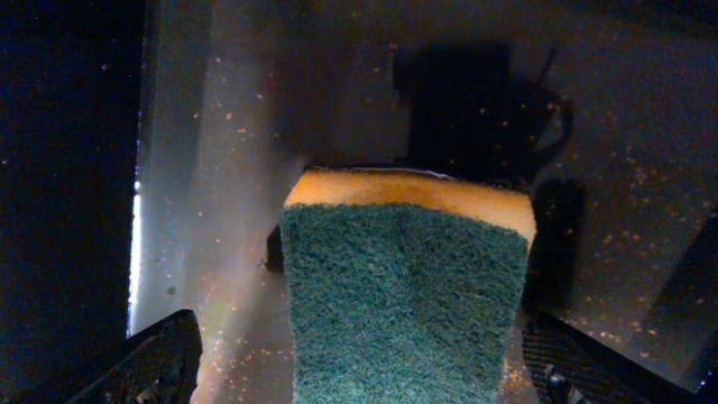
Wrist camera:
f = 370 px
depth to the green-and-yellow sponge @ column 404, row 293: 8.5 cm
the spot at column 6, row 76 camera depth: 7.5 cm
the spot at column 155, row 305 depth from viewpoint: 12.7 cm
